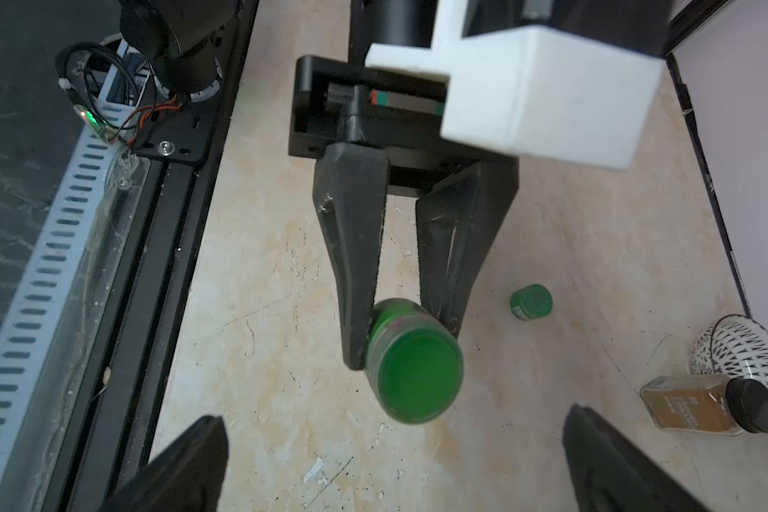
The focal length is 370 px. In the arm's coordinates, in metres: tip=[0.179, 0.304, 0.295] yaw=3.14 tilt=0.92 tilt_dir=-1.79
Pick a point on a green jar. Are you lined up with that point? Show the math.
Green jar: at (415, 367)
Going straight down, the gripper lands at: (311, 411)
Offset right in the image ≈ 0.014 m
Offset up in the image ≈ 0.017 m
Image right, in the arm's axes = (cos(yaw), sin(yaw)) = (cos(3.14), sin(3.14)) = (-1.000, 0.002)
Image up, in the arm's axes = (-sin(yaw), cos(yaw)) = (-0.002, -1.000)
Move = offset right × image right + offset up × image up = 0.014 × (-1.000, 0.002) + 0.017 × (-0.002, -1.000) = (-0.014, -0.017) m
New position = tip + move = (0.179, 0.304) + (-0.014, -0.017) = (0.165, 0.287) m
Distance to move = √((-0.014)² + (-0.017)²) = 0.022 m
Lined up (within 0.02 m)? 0.022 ≥ 0.02, so no
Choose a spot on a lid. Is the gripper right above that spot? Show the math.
Lid: at (750, 400)
Going straight down, the gripper lands at: (311, 411)
Offset right in the image ≈ 0.387 m
Offset up in the image ≈ 0.011 m
Image right, in the arm's axes = (cos(yaw), sin(yaw)) = (cos(3.14), sin(3.14)) = (-1.000, 0.002)
Image up, in the arm's axes = (-sin(yaw), cos(yaw)) = (-0.002, -1.000)
Move = offset right × image right + offset up × image up = 0.387 × (-1.000, 0.002) + 0.011 × (-0.002, -1.000) = (-0.387, -0.010) m
New position = tip + move = (0.179, 0.304) + (-0.387, -0.010) = (-0.208, 0.294) m
Distance to move = √((-0.387)² + (-0.010)²) = 0.387 m
Lined up (within 0.02 m)? 0.387 ≥ 0.02, so no
